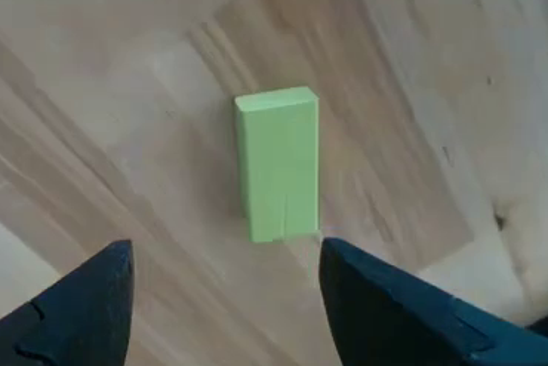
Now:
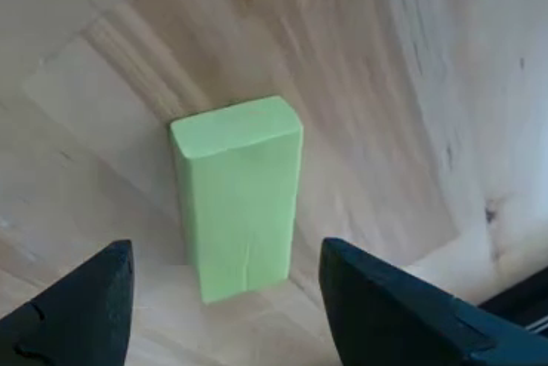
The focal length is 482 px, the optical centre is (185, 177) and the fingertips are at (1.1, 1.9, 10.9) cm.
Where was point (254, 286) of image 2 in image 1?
[290, 233]
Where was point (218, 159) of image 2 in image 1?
[262, 115]
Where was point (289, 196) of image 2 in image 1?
[312, 156]
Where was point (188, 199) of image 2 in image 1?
[243, 145]
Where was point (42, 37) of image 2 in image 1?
[160, 31]
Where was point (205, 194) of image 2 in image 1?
[254, 146]
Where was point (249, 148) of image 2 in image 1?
[282, 109]
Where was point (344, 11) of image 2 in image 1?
[345, 32]
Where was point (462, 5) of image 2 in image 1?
[429, 33]
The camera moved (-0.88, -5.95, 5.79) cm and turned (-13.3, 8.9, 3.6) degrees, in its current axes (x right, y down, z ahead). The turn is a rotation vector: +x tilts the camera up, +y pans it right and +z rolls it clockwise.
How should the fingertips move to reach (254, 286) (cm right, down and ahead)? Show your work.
Same point in image 1: (290, 233)
Lens distortion: small
Without the rotation = (290, 233) rotated by (13.3, -8.9, -3.6) degrees = (213, 116)
Disparity in y = 116 - 286 = -170 px
Pixels from centre = 116 - 177 = -61 px
Depth = (focal length · move down - pixels from centre · move ahead) / disparity = (482 · (-5.95) - (-61) · 5.79) / (-170) = (-2867.9 - (-353.19)) / (-170) = -2514.71 / (-170) = 14.8 cm
Right of the camera = (x - centre x) · depth / focal length = (254 - 185) · 14.8 / 482 = 2.1 cm
Down from the camera = (y - centre y) · depth / focal length = (286 - 177) · 14.8 / 482 = 3.3 cm
Offset = (right, down, depth) - fingertips = (2.1, 3.3, 14.8) - (1.1, 1.9, 10.9) = (1.0, 1.4, 3.9) cm
Between the fingers? no
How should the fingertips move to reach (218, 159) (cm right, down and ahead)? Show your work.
Same point in image 1: (262, 115)
Lens distortion: small
Without the rotation = (262, 115) rotated by (13.3, -8.9, -3.6) degrees = (181, -6)
Disparity in y = -6 - 159 = -165 px
Pixels from centre = -6 - 177 = -183 px
Depth = (focal length · move down - pixels from centre · move ahead) / disparity = (482 · (-5.95) - (-183) · 5.79) / (-165) = (-2867.9 - (-1059.57)) / (-165) = -1808.33 / (-165) = 11.0 cm
Right of the camera = (x - centre x) · depth / focal length = (218 - 185) · 11.0 / 482 = 0.8 cm
Down from the camera = (y - centre y) · depth / focal length = (159 - 177) · 11.0 / 482 = -0.4 cm
Offset = (right, down, depth) - fingertips = (0.8, -0.4, 11.0) - (1.1, 1.9, 10.9) = (-0.3, -2.3, 0.1) cm
Between the fingers? no
